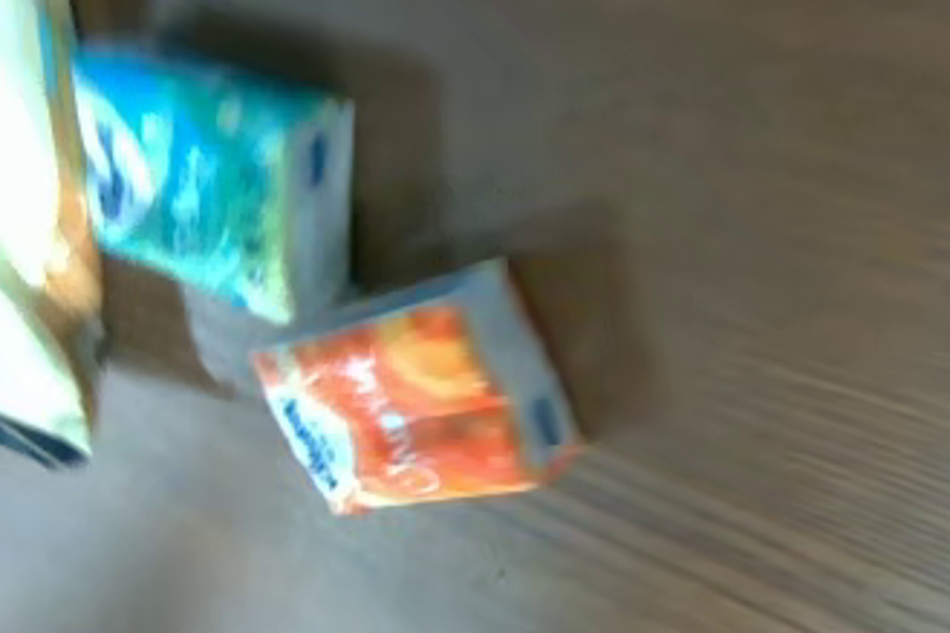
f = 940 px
If the orange tissue pack were slid straight toward the green packet near x=218, y=148, would it move left or right across the image?
=> left
Of the green packet near x=218, y=148 and the orange tissue pack, how many sit further right in the photo than the orange tissue pack: one or none?
=> none
